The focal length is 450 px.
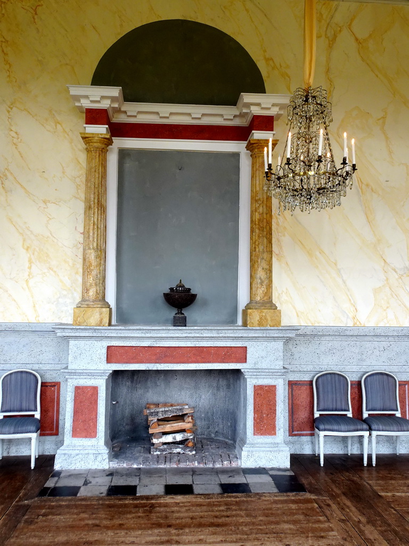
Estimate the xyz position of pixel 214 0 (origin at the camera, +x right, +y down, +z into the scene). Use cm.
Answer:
(12, -317, 523)

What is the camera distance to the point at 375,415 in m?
4.97

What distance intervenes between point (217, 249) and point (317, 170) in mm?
2070

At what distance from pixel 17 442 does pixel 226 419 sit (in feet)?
7.37

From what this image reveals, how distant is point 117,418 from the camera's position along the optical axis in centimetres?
505

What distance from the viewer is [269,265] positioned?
16.0ft

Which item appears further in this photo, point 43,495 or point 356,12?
point 356,12

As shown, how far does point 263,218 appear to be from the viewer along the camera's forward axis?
16.0ft

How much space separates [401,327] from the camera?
201 inches

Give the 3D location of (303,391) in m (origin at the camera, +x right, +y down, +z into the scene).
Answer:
(1.11, 1.32, 5.01)

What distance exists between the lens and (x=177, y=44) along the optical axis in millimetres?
5152

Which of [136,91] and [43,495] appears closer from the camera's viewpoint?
[43,495]

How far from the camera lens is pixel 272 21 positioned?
5277mm

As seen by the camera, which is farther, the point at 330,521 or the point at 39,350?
the point at 39,350

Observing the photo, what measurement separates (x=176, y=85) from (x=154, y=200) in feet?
4.39

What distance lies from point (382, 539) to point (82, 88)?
4693 mm

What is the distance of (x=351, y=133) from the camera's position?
5285mm

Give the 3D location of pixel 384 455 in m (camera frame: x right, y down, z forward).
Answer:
(1.97, 1.99, 4.94)

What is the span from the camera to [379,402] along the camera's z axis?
4926mm

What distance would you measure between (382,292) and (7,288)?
13.9 feet

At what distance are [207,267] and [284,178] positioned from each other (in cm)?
195
